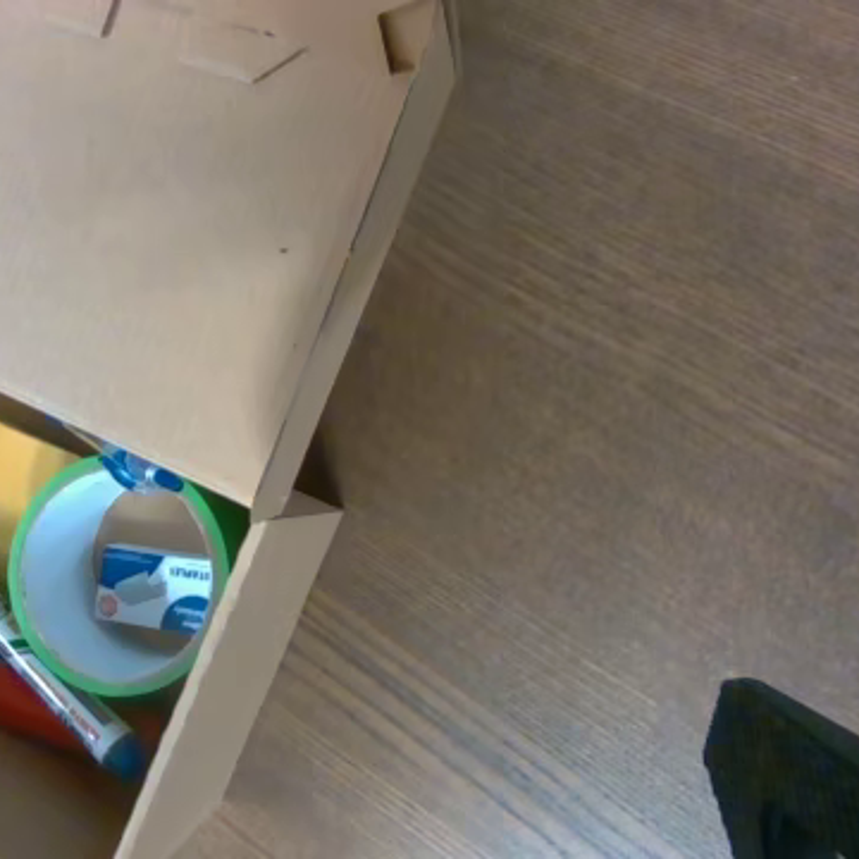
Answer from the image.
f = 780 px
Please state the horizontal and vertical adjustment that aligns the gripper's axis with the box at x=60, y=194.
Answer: 9.1 centimetres left / 3.6 centimetres up
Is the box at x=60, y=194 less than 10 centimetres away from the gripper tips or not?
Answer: nope
